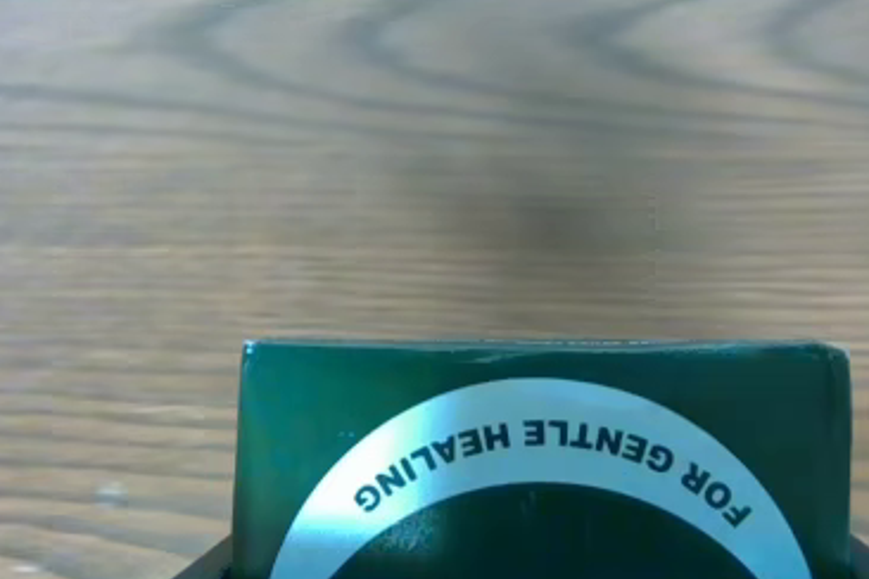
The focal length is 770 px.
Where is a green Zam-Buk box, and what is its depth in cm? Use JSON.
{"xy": [542, 542], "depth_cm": 7.5}
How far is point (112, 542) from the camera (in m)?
0.295
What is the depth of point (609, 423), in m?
0.076
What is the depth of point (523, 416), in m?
0.077
